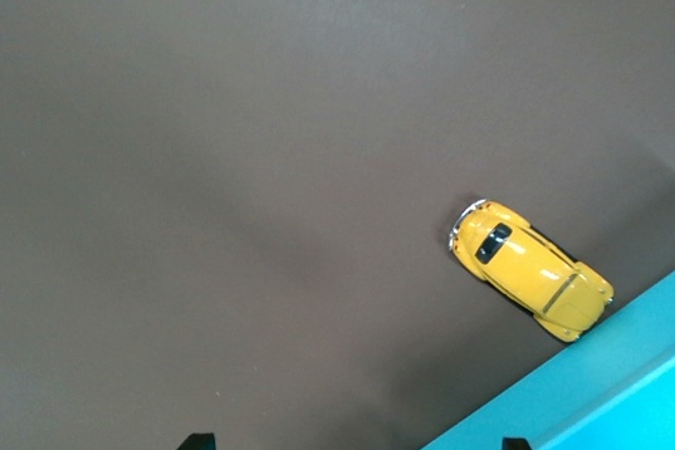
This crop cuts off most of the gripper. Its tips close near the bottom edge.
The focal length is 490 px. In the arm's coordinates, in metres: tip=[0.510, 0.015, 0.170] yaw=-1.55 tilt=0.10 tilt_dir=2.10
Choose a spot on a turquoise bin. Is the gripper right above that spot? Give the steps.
Turquoise bin: pixel (659, 419)
Where the gripper would land: (399, 316)
Gap right in the image ≈ 0.180 m
Gap up in the image ≈ -0.073 m
Image right, in the arm's axes = (cos(yaw), sin(yaw)) = (cos(-1.55), sin(-1.55)) = (0.021, -1.000)
Image up, in the arm's axes = (-sin(yaw), cos(yaw)) = (1.000, 0.021)
Move = gap right * image right + gap up * image up = 0.180 * (0.021, -1.000) + (-0.073) * (1.000, 0.021) = (-0.069, -0.182) m
Target = tip + move = (0.510, 0.015) + (-0.069, -0.182) = (0.441, -0.167) m
Distance to move = sqrt((-0.069)^2 + (-0.182)^2) = 0.195 m
Lined up (within 0.02 m)? 0.195 >= 0.02, so no
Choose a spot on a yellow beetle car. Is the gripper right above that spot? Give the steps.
Yellow beetle car: pixel (497, 244)
Where the gripper would land: (399, 316)
Gap right in the image ≈ 0.061 m
Gap up in the image ≈ 0.052 m
Image right, in the arm's axes = (cos(yaw), sin(yaw)) = (cos(-1.55), sin(-1.55)) = (0.021, -1.000)
Image up, in the arm's axes = (-sin(yaw), cos(yaw)) = (1.000, 0.021)
Move = gap right * image right + gap up * image up = 0.061 * (0.021, -1.000) + 0.052 * (1.000, 0.021) = (0.053, -0.060) m
Target = tip + move = (0.510, 0.015) + (0.053, -0.060) = (0.563, -0.045) m
Distance to move = sqrt(0.053^2 + (-0.060)^2) = 0.080 m
Lined up (within 0.02 m)? 0.080 >= 0.02, so no
